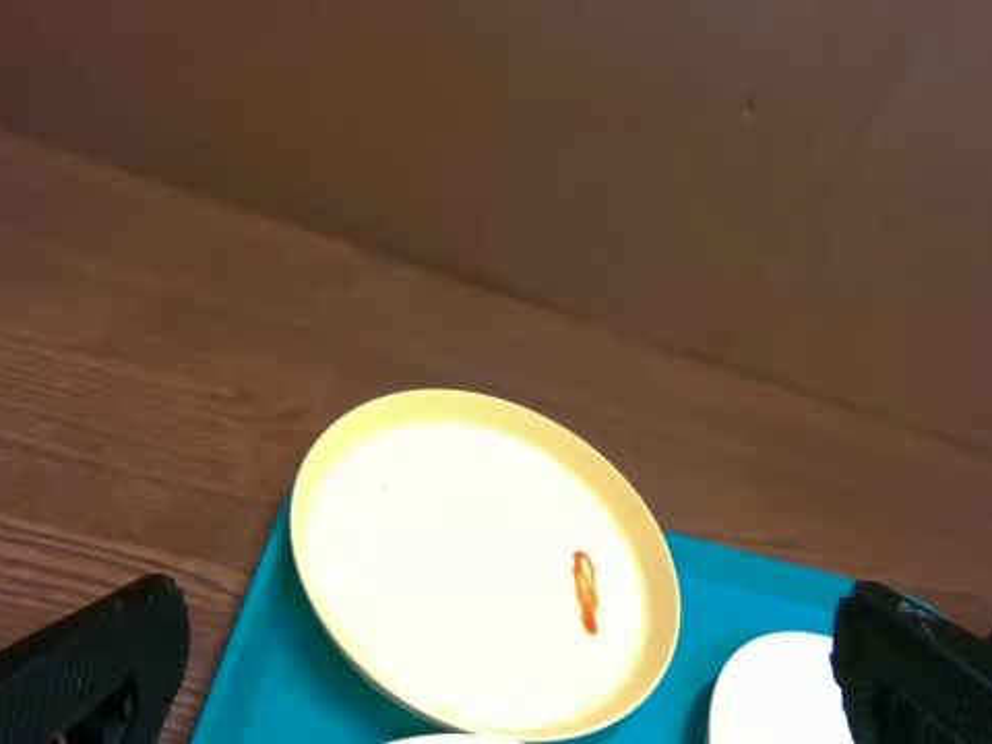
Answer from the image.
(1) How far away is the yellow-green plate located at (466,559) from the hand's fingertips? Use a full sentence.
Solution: The distance from the fingertips to the yellow-green plate located at (466,559) is 227 millimetres.
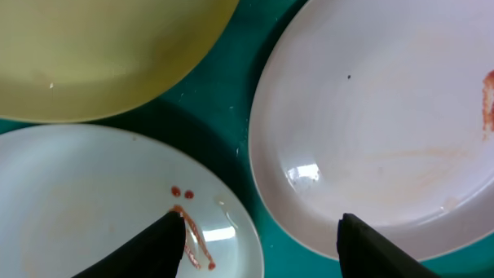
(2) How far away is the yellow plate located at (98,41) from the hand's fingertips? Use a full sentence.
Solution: The distance from the fingertips to the yellow plate located at (98,41) is 110 millimetres.
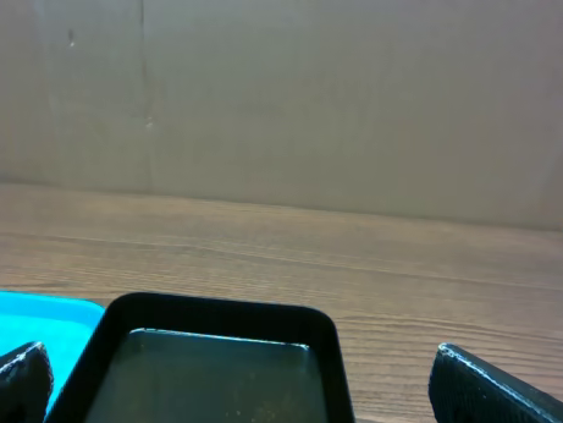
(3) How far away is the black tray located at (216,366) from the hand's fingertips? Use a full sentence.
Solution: The distance from the fingertips to the black tray located at (216,366) is 244 millimetres.
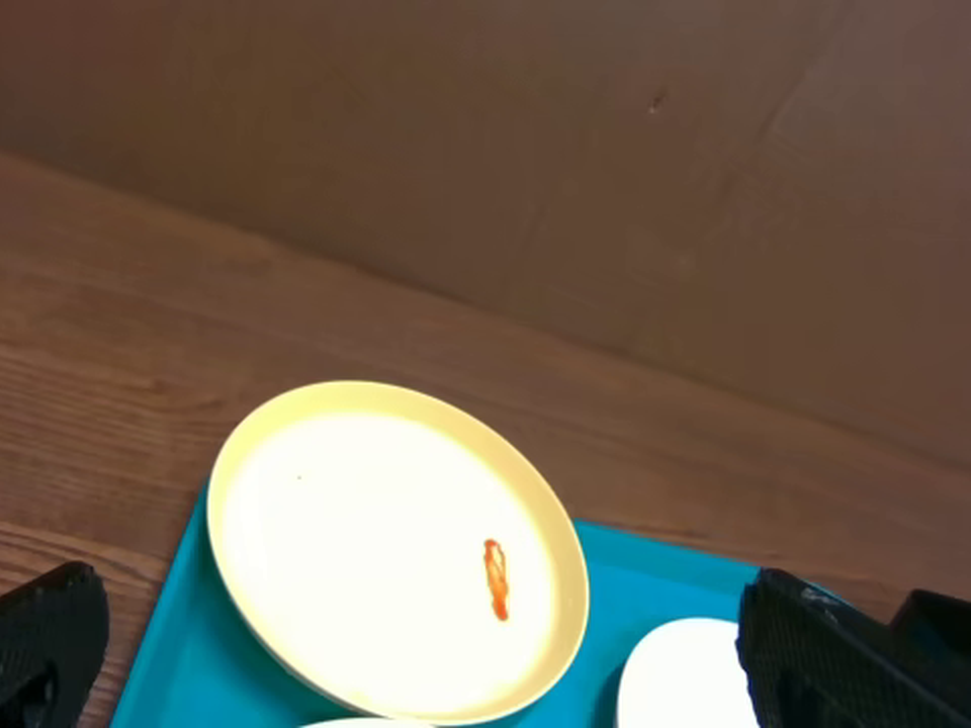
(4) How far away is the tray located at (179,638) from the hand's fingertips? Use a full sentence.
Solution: The distance from the fingertips to the tray located at (179,638) is 192 millimetres.
